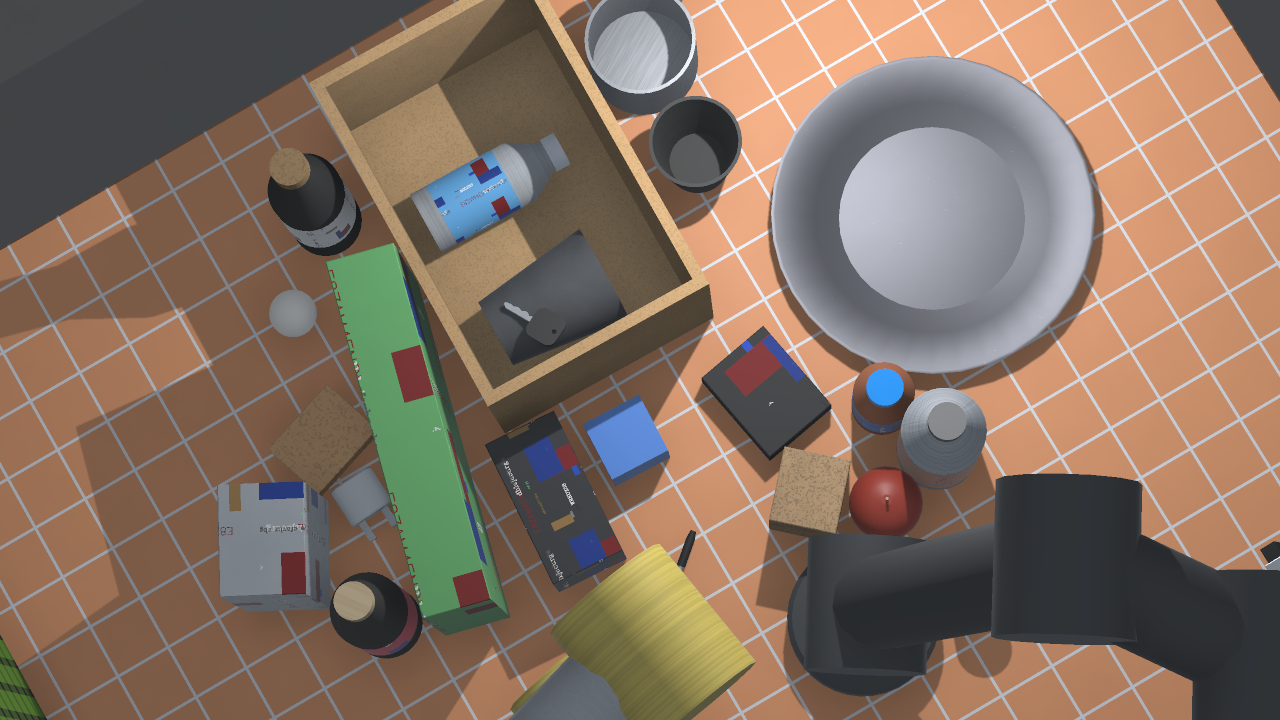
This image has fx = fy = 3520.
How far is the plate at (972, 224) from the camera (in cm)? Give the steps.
Real size ≈ 26.9 cm
Edge pixels: (777, 172), (1088, 256)
Size in pixels = √((1088 - 777)² + (256 - 172)²) = 322 px
Depth = focal length · real size / size in pixels = 3520 · 26.9 / 322 = 294.1 cm
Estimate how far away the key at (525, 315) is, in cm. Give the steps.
Real size ≈ 5.3 cm
Edge pixels: (504, 303), (559, 335)
Size in pixels = √((559 - 504)² + (335 - 303)²) = 64 px
Depth = focal length · real size / size in pixels = 3520 · 5.3 / 64 = 291.5 cm
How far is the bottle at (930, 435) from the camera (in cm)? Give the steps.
Real size ≈ 6.6 cm
Edge pixels: (901, 425), (980, 452)
Size in pixels = √((980 - 901)² + (452 - 425)²) = 83 px
Depth = focal length · real size / size in pixels = 3520 · 6.6 / 83 = 279.9 cm
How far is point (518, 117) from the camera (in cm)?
297.9
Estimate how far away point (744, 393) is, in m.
2.910
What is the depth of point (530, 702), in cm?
253.5
